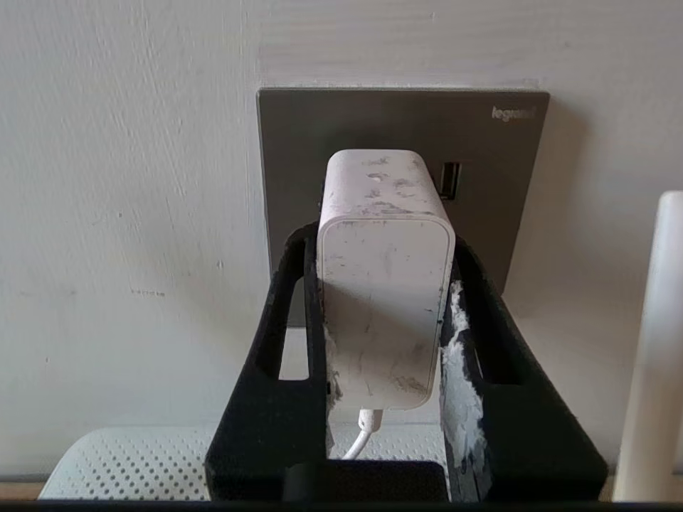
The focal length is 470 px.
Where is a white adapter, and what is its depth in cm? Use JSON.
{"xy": [385, 284], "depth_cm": 9.7}
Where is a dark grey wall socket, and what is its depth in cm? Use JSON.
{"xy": [403, 128], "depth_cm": 13.8}
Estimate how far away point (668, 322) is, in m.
0.114
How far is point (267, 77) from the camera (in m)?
0.138
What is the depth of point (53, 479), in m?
0.199
